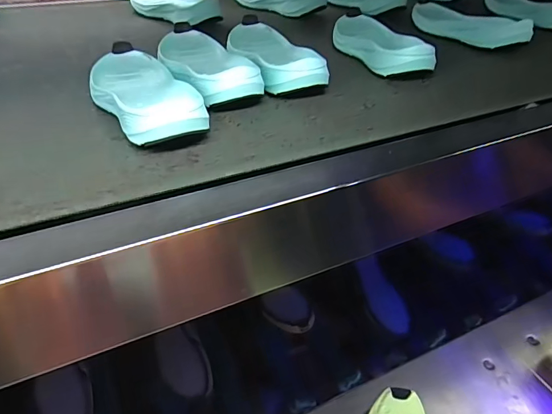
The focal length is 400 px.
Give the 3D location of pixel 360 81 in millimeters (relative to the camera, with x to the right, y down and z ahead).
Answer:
(110, -162, 521)

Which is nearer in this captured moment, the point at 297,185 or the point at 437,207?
the point at 297,185

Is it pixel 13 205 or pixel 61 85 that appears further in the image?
pixel 61 85

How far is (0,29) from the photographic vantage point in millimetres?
660

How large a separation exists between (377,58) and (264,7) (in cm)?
38.2

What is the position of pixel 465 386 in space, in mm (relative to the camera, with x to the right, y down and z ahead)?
(295, 279, 627)

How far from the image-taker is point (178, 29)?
57.6 centimetres

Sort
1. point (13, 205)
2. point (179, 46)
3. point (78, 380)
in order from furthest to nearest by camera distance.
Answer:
point (78, 380)
point (179, 46)
point (13, 205)

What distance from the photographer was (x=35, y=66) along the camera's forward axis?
53.5 cm

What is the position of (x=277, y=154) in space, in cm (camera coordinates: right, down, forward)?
(0.2, -4.8, 36.6)

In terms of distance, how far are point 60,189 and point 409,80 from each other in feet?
1.410

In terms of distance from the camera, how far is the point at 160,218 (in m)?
0.282

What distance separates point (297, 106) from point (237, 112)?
0.069 meters

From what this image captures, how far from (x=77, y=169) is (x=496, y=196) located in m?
0.754

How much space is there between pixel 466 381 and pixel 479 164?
0.408 m

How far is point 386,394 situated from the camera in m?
0.572

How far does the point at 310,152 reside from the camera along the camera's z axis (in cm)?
37.2

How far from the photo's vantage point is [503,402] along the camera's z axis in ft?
2.031

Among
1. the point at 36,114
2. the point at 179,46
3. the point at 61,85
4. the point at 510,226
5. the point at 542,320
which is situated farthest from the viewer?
the point at 510,226

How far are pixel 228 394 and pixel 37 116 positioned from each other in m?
0.518

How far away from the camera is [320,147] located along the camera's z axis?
37.9 cm

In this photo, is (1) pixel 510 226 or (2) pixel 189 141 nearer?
(2) pixel 189 141

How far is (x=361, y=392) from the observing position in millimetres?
600
